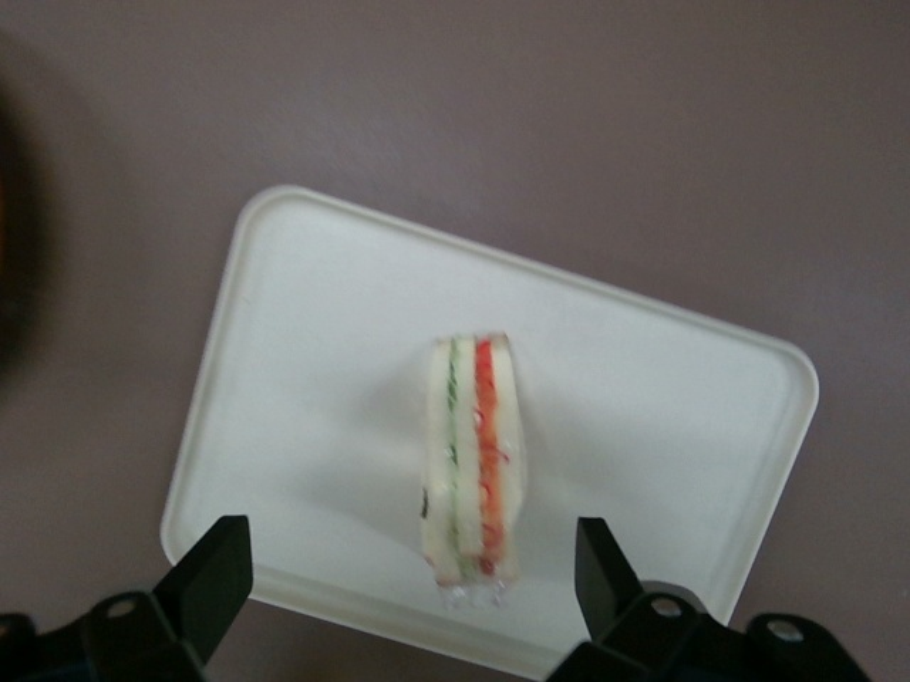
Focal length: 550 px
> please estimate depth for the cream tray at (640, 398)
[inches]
approximately 14.1 in
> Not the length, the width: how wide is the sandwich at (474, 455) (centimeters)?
approximately 5.6 cm
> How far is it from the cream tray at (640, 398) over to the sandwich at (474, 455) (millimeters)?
approximately 127 mm
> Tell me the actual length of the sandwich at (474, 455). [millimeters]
approximately 147 mm
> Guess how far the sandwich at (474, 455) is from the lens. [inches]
approximately 11.7 in
